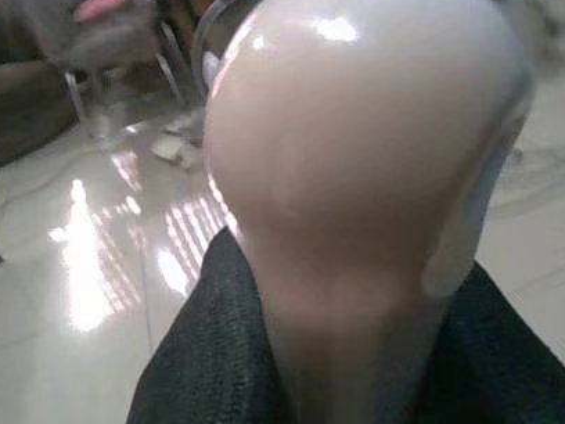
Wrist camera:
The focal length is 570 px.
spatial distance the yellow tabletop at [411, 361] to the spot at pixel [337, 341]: Not in this picture
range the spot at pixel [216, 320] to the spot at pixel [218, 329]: 0.1 centimetres
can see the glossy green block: False
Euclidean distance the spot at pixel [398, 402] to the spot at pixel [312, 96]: 3.7 centimetres
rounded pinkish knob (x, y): [362, 147]
